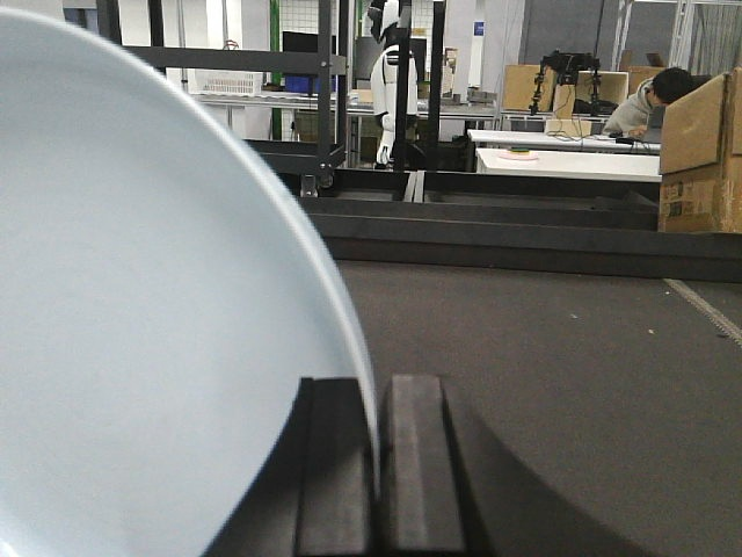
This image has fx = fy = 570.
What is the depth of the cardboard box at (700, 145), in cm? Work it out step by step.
Real span ≈ 24.4 cm
Edges: (700, 87), (700, 230)
Apparent span = 230 − 87 = 143 px
Depth = focal length × real span / apparent span = 570 × 24.4 / 143 = 97.3 cm
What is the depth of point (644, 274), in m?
0.97
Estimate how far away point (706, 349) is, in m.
0.73
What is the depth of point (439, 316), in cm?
81.3
